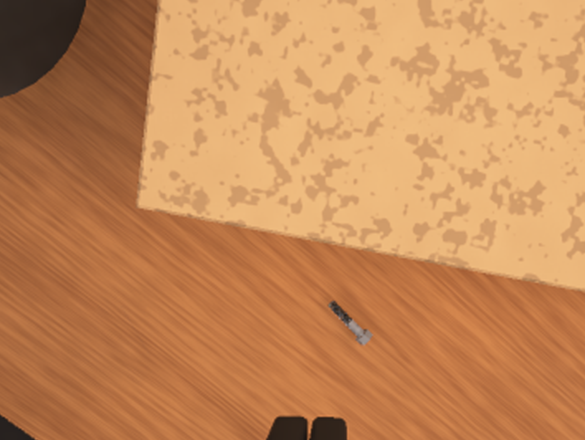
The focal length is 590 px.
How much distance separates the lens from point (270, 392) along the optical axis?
0.207 m

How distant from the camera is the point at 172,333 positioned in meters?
0.206

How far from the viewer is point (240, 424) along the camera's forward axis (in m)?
0.211

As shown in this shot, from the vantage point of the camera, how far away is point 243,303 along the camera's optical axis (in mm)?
201

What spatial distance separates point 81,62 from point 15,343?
97 mm

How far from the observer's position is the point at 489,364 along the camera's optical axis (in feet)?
0.643

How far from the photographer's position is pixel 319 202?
117mm

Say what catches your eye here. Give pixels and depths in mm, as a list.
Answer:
- bolt (351, 323): 194 mm
- box (539, 71): 107 mm

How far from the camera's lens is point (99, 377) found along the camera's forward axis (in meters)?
0.213

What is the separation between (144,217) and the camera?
0.652 feet

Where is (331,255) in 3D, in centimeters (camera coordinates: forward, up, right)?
(19.4, -1.2, 1.3)

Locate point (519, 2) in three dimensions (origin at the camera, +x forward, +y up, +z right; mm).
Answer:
(105, 40, 42)
